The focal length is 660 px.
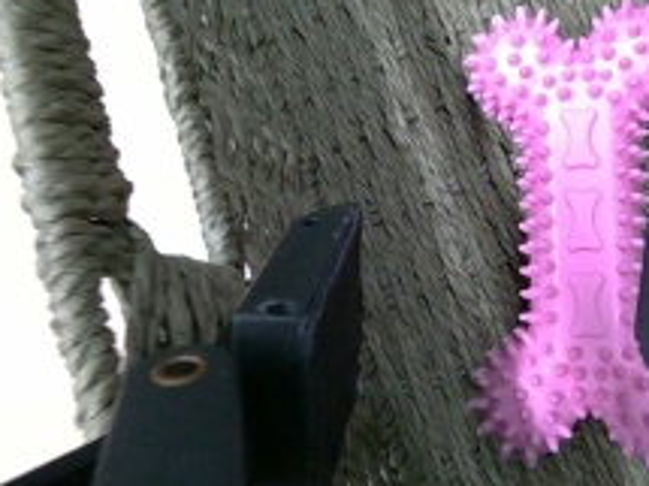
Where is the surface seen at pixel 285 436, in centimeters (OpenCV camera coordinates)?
(-0.4, 2.1, 7.6)

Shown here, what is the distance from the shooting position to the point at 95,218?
10.1 cm

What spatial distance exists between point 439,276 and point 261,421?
0.413ft

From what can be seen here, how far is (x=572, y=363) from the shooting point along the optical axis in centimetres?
15.1

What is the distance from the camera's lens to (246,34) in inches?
8.29

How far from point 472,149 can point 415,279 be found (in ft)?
0.141

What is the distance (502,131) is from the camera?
19.1 centimetres

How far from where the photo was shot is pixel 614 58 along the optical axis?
0.154 metres

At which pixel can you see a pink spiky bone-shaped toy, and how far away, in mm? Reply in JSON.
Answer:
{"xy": [584, 236], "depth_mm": 153}

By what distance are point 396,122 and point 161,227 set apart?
0.293ft

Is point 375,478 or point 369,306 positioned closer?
point 375,478

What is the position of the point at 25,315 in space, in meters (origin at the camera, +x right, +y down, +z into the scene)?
(-0.103, 0.025, 0.252)

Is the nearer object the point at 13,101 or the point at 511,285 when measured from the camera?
the point at 13,101

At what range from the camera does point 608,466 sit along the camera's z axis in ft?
0.568

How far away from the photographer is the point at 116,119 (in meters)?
0.245

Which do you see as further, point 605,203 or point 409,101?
point 409,101

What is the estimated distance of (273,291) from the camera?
0.257 feet

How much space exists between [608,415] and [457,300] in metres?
0.059
